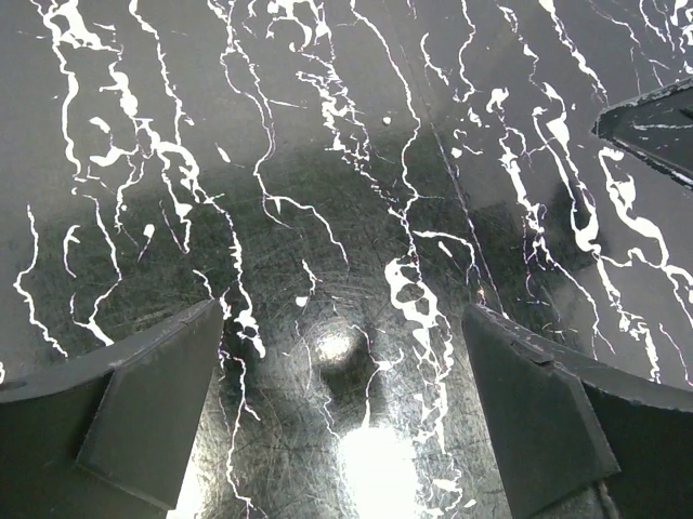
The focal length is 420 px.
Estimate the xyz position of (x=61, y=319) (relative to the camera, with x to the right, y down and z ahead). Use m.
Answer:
(-0.143, 0.028, 0.209)

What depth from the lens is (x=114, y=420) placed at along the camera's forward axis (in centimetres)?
8.1

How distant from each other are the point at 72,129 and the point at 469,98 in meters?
0.24

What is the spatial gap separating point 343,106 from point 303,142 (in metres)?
0.04

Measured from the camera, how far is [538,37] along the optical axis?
0.30 metres

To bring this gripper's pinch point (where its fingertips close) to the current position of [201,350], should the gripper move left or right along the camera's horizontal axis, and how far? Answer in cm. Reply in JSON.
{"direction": "left", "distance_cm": 4.3}

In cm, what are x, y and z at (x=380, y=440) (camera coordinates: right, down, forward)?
(1.7, 9.4, 22.3)

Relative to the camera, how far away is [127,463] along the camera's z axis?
8.7cm

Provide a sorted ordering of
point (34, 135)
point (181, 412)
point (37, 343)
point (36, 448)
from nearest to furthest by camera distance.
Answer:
point (36, 448)
point (181, 412)
point (37, 343)
point (34, 135)

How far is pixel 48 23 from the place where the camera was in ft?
0.79

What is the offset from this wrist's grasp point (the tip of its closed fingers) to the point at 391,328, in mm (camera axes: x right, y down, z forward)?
(26, 17, 88)

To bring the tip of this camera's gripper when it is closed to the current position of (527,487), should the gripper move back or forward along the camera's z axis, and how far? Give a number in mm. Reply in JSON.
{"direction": "back", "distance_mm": 49}

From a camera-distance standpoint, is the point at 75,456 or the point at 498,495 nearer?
the point at 75,456

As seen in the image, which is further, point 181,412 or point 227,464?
point 227,464

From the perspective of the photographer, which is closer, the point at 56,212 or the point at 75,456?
the point at 75,456

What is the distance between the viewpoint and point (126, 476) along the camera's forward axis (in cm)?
8.7

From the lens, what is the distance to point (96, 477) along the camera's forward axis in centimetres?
7.6

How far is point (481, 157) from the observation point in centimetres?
27.0

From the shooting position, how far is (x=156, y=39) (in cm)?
24.9

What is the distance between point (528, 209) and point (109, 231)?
24.7 cm

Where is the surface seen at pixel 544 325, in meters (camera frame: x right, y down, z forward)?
(0.118, 0.038, 0.253)

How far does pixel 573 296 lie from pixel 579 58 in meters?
0.18

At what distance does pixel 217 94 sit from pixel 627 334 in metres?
0.29

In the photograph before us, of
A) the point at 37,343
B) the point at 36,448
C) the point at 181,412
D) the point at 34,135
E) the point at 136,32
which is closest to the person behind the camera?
the point at 36,448

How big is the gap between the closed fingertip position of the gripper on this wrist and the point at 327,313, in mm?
84

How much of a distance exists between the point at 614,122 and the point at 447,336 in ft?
0.44

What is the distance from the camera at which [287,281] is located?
0.23m
